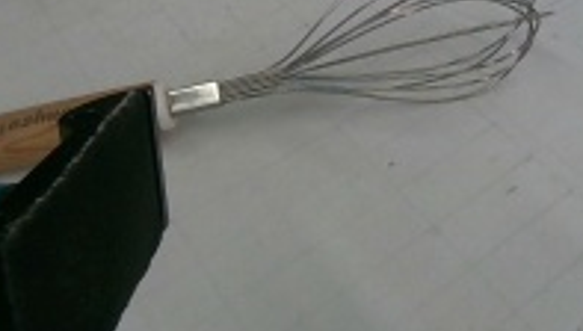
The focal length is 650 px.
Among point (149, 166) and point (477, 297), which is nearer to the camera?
point (149, 166)

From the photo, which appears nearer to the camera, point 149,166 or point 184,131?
point 149,166

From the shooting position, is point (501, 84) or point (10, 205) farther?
point (501, 84)

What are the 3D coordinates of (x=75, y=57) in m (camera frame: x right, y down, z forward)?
(-0.099, -0.050, 0.303)

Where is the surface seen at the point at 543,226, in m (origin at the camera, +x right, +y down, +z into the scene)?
(0.085, 0.020, 0.213)

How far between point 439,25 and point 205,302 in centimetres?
15.5

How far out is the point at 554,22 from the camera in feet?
0.886

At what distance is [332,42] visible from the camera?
0.926ft

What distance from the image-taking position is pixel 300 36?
0.948ft

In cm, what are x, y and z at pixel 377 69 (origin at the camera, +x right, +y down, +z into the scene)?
(3.7, -4.1, 26.9)

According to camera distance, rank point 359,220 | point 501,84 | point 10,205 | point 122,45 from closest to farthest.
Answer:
point 10,205, point 359,220, point 501,84, point 122,45

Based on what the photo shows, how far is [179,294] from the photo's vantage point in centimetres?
22.1

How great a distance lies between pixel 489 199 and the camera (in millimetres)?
223

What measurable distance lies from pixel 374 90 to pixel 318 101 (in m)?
0.024

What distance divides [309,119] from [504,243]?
9.0 centimetres

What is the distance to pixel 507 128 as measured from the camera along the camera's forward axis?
0.787 feet

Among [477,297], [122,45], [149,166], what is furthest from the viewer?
[122,45]

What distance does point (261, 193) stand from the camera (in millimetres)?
240

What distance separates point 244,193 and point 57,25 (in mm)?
147

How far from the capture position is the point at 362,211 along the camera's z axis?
229 millimetres

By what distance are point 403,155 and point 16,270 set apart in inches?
7.41

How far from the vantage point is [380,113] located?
25.5 cm

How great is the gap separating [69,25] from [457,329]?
231mm
